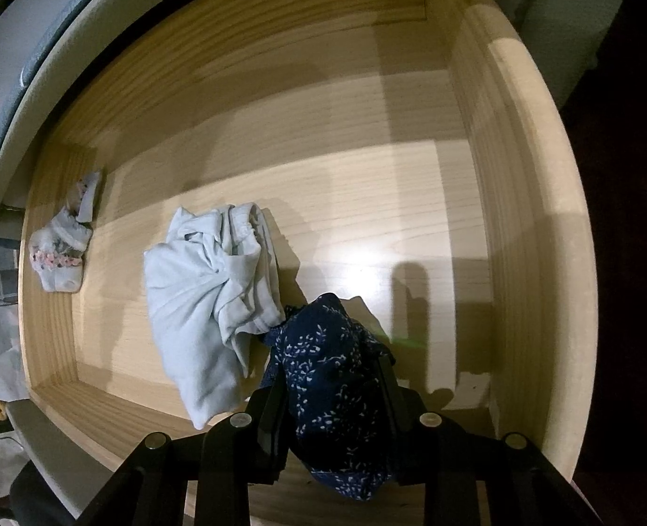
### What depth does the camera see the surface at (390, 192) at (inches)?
~5.7 in.

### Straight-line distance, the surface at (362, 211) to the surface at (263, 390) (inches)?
~3.9 in.

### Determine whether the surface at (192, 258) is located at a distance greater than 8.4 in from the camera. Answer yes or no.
No.

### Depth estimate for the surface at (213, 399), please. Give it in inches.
~5.3 in.

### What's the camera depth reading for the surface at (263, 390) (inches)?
~3.8 in.

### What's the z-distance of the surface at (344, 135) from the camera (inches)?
~6.2 in.

